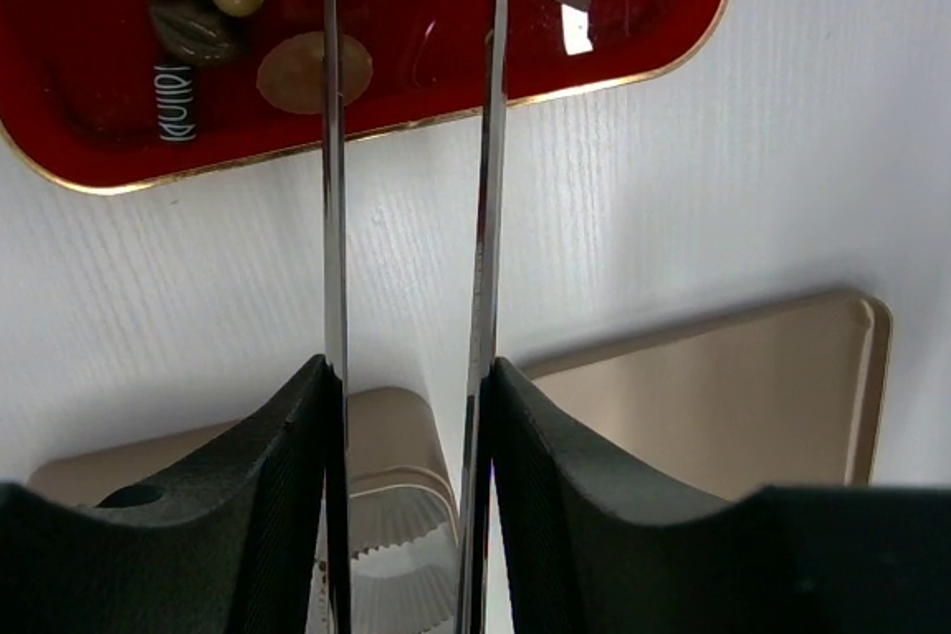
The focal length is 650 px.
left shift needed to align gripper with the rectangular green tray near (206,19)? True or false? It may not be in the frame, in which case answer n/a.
n/a
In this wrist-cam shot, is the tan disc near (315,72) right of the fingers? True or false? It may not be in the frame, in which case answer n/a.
False
